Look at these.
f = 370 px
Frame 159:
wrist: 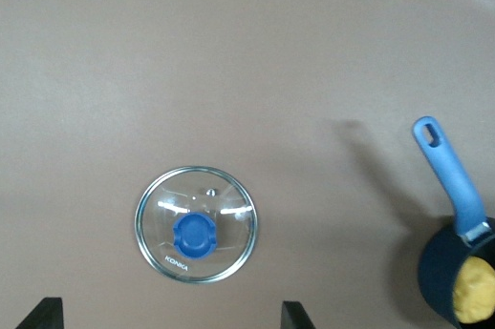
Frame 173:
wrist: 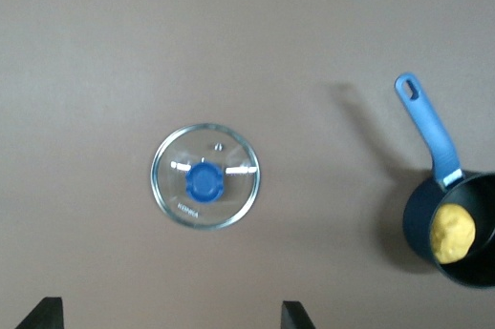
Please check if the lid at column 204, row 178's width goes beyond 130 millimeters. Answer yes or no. Yes.
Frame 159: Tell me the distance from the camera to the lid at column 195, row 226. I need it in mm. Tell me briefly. Looks like 475 millimeters.
